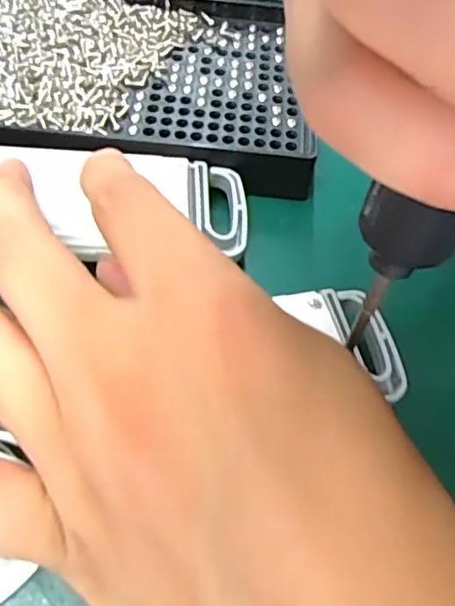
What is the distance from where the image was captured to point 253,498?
0.114 metres

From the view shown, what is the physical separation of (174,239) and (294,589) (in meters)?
0.074

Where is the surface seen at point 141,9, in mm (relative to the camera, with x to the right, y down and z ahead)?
(-37, -125, 248)

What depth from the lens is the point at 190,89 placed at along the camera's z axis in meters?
0.234

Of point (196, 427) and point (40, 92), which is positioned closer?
point (196, 427)

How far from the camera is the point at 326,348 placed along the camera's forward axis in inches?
4.85

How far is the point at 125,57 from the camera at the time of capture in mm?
235

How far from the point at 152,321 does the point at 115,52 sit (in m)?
0.159

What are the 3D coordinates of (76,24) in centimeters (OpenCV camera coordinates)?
(-6.1, -11.3, 23.5)

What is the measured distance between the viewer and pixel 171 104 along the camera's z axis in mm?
229

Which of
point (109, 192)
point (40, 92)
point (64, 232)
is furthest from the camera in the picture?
point (40, 92)

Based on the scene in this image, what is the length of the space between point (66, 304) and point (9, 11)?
6.47 inches

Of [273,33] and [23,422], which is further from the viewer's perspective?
[273,33]

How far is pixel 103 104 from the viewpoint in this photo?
223 mm

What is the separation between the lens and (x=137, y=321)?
0.123m

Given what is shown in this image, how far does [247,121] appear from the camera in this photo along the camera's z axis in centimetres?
23.0

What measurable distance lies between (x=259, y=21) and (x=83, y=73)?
8.4 cm

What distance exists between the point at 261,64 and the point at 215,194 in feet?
0.212

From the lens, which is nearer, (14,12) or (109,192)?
(109,192)

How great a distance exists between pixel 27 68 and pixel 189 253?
0.452 feet

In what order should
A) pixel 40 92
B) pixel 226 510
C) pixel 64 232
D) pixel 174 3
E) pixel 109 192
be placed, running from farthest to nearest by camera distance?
pixel 174 3 > pixel 40 92 > pixel 64 232 > pixel 109 192 > pixel 226 510

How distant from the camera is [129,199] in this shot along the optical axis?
143mm

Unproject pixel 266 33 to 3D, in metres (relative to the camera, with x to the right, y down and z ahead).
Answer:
(0.017, -0.117, 0.254)
